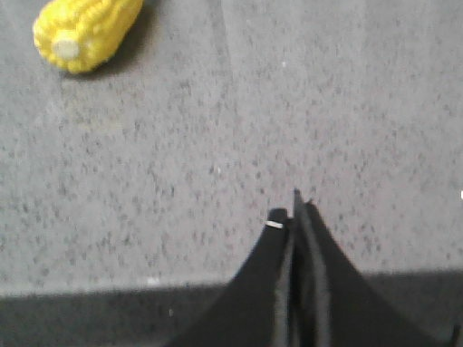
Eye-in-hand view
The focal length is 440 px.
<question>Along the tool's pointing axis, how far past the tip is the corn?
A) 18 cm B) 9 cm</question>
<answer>A) 18 cm</answer>
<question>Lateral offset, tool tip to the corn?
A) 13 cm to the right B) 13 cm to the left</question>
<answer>B) 13 cm to the left</answer>
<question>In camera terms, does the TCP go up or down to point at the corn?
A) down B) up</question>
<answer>B) up</answer>
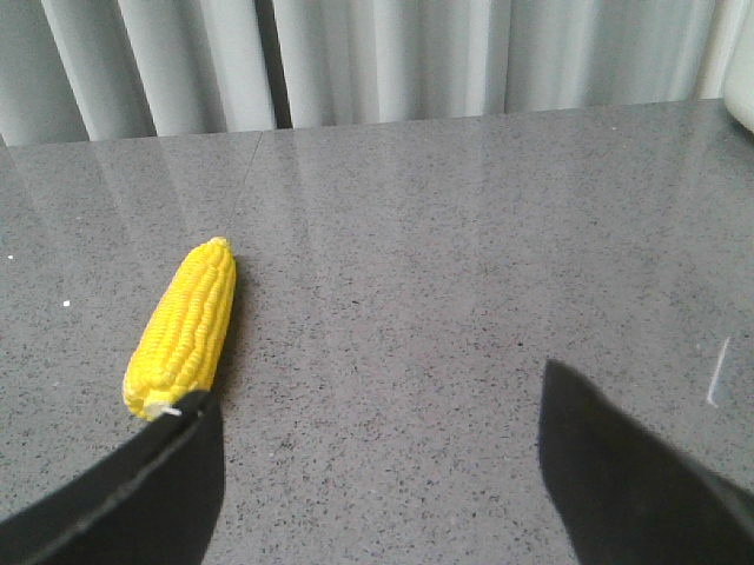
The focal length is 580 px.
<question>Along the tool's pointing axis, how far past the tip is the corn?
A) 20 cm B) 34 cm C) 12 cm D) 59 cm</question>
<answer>A) 20 cm</answer>
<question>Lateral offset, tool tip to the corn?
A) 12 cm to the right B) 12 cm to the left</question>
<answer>B) 12 cm to the left</answer>
